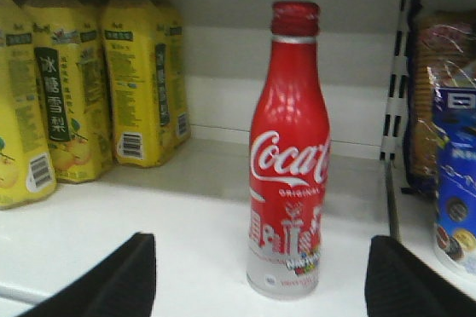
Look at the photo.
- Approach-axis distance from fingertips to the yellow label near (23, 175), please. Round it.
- I'd say 25 centimeters.
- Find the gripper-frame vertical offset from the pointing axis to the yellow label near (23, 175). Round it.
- Shift 8 centimeters down.
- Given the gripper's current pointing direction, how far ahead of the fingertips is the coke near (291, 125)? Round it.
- Close to 14 centimeters.
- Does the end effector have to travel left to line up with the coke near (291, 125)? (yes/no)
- no
